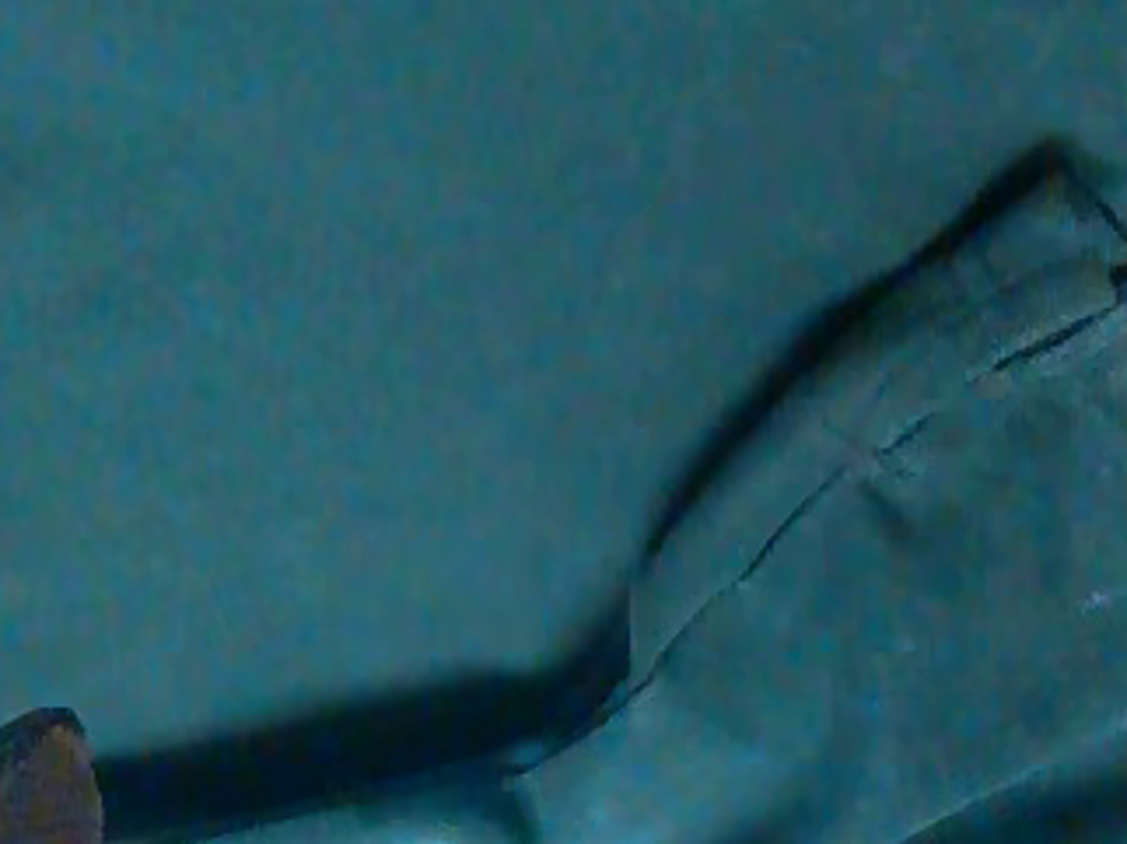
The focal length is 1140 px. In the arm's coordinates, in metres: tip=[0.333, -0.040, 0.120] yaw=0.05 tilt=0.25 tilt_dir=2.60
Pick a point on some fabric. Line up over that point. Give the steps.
Fabric: pixel (502, 365)
Spot straight below the gripper: (789, 372)
Error right in the picture ≈ -0.058 m
Error up in the picture ≈ -0.003 m
Picture right, in the arm's axes = (cos(yaw), sin(yaw)) = (cos(0.05), sin(0.05)) = (0.999, 0.050)
Picture up, in the arm's axes = (-sin(yaw), cos(yaw)) = (-0.050, 0.999)
Move = error right × picture right + error up × picture up = -0.058 × (0.999, 0.050) + (-0.003) × (-0.050, 0.999) = (-0.058, -0.006) m
Goal = tip + move = (0.333, -0.040) + (-0.058, -0.006) = (0.275, -0.046) m
Distance to move = √((-0.058)² + (-0.006)²) = 0.058 m
Lined up already (within 0.02 m)? 0.058 ≥ 0.02, so no
